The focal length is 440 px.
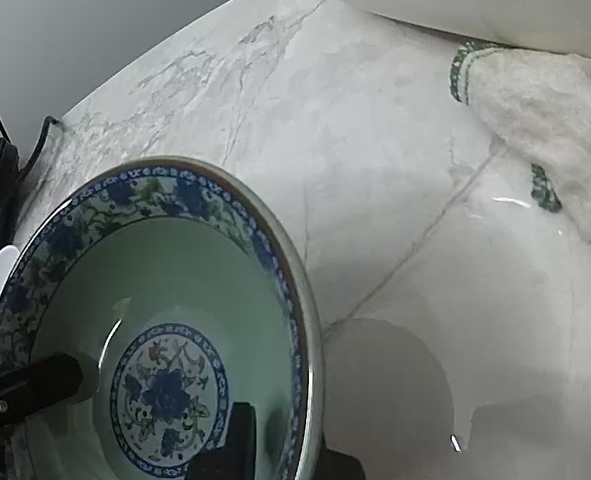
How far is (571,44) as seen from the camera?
5.65 inches

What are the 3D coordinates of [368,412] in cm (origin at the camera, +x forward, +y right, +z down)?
(17.7, 3.3, 7.4)

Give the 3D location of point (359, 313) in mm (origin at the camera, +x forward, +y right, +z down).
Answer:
(198, 30, 34)

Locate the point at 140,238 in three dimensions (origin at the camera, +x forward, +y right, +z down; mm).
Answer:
(153, -57, -1)

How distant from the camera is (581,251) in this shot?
0.522ft

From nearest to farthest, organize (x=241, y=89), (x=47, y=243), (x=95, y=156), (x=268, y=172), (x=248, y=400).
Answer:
(x=248, y=400), (x=47, y=243), (x=268, y=172), (x=241, y=89), (x=95, y=156)

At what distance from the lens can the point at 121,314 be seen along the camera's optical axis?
0.163 meters

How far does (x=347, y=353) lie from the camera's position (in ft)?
0.634

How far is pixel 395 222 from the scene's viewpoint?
208 mm

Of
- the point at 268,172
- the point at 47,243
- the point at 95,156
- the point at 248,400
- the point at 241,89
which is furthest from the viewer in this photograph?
the point at 95,156

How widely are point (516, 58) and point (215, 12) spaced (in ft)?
1.056

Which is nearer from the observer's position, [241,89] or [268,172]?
[268,172]

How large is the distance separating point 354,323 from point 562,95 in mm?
138

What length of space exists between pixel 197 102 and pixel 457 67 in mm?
217

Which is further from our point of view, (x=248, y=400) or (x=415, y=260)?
(x=415, y=260)

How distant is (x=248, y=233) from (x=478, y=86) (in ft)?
0.422

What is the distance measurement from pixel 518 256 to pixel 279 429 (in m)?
0.127

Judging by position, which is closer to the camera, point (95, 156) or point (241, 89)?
point (241, 89)

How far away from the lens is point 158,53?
16.24 inches

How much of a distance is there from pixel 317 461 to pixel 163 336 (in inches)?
3.52

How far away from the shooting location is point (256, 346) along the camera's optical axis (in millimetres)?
131

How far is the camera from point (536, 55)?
156 millimetres

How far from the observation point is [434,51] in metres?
0.240
